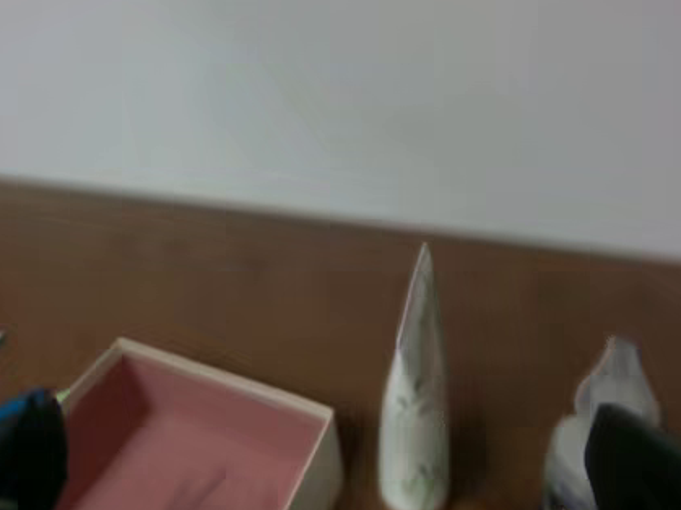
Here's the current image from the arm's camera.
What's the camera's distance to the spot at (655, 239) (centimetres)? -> That's 56.2 centimetres.
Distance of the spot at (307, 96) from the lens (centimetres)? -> Looks like 58.3 centimetres.
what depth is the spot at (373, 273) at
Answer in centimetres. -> 57.8 centimetres.
